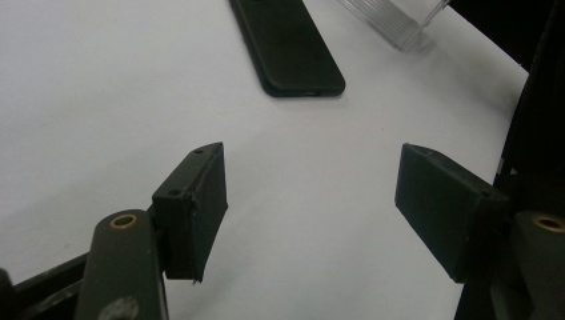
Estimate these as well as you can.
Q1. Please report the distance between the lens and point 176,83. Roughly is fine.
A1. around 19 cm

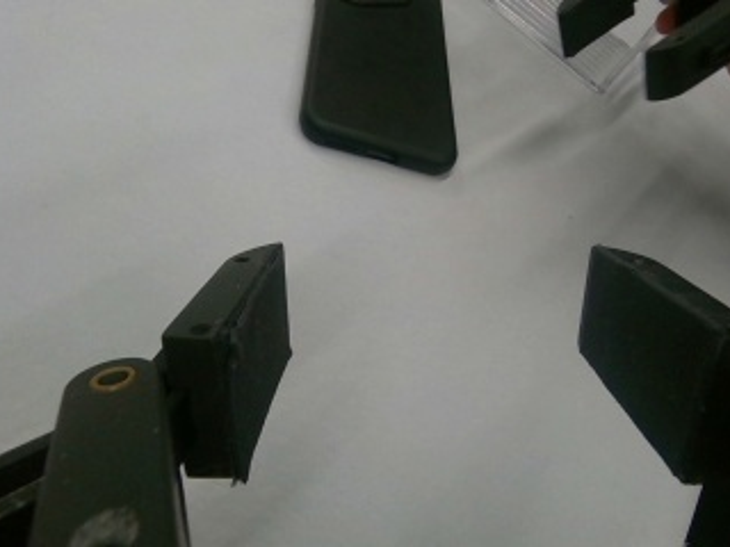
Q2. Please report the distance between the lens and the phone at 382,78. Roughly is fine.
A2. around 25 cm

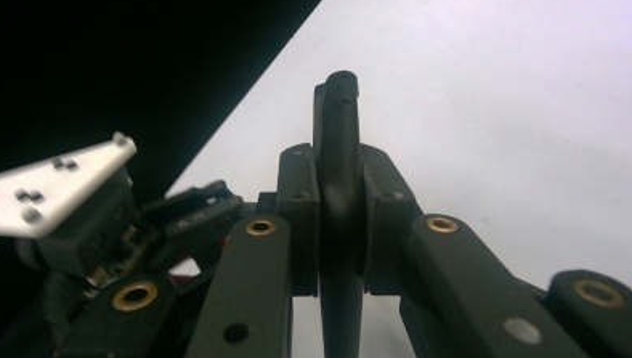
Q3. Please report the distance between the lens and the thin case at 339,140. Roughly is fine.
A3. around 10 cm

